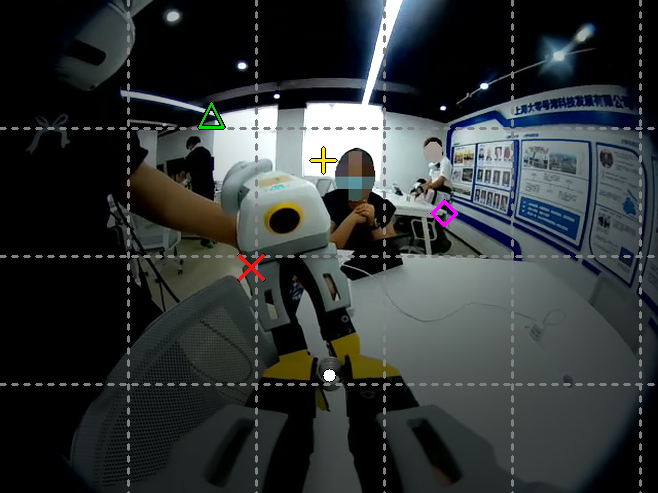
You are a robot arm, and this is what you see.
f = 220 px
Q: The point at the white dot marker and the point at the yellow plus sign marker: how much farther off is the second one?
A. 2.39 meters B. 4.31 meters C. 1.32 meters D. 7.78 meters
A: B
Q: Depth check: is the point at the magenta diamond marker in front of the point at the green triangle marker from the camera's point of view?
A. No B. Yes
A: B
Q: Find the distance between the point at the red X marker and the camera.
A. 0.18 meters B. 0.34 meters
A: A
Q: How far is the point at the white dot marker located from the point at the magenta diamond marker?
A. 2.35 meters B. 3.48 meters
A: A
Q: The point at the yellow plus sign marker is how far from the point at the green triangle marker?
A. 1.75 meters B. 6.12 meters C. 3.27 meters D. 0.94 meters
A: C
